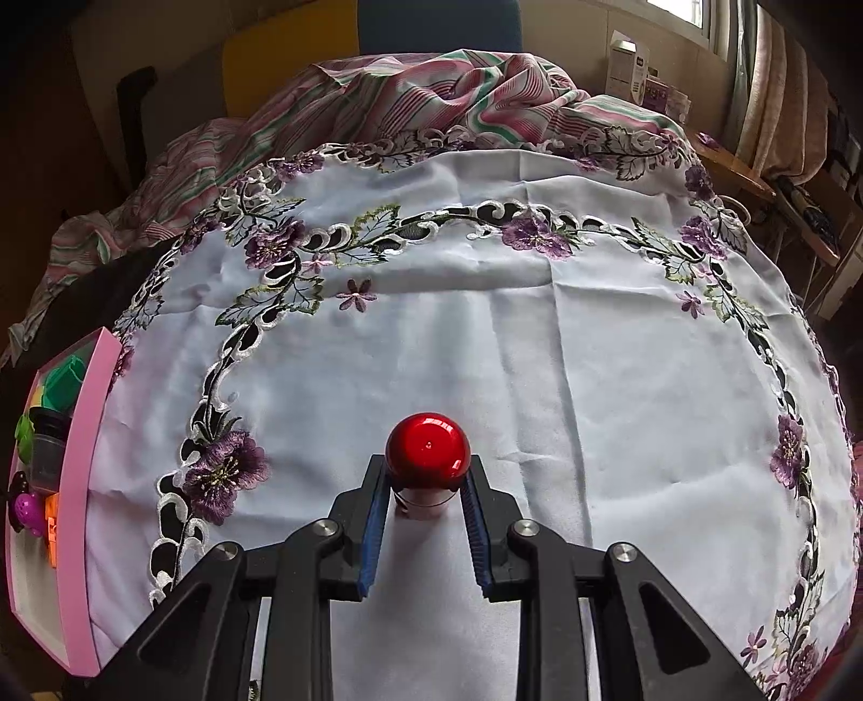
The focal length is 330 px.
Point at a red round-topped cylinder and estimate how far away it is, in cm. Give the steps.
Location: (426, 448)
Edges: (389, 472), (470, 457)
Apparent span = √((470 - 389)² + (472 - 457)²) = 82 px
Actual span ≈ 2.5 cm
Distance from the camera = focal length · actual span / apparent span = 330 · 2.5 / 82 = 10.1 cm
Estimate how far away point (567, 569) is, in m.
0.061
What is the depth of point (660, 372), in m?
0.173
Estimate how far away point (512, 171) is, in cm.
28.2
